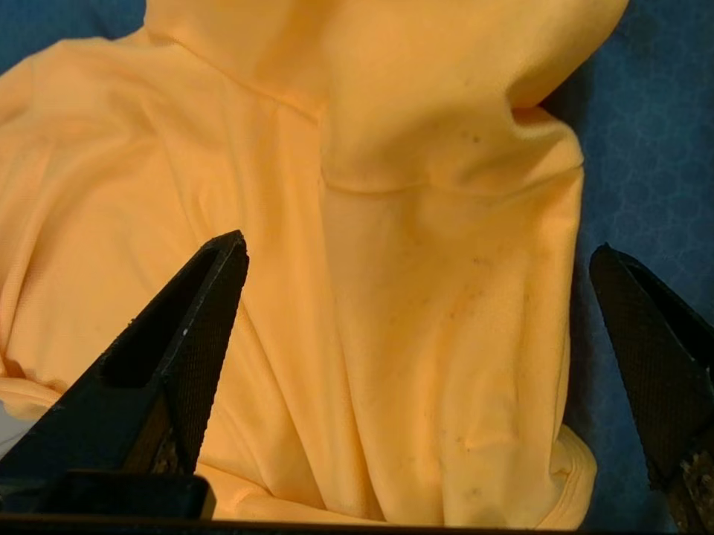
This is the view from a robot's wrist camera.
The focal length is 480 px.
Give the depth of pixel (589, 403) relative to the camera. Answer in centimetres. about 14.6 centimetres
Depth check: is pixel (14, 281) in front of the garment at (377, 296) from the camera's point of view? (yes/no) no
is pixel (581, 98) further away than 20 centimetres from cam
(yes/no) no
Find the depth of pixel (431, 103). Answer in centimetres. about 10.6 centimetres
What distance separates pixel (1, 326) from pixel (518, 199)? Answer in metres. about 0.323 metres
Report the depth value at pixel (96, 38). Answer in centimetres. about 18.3 centimetres
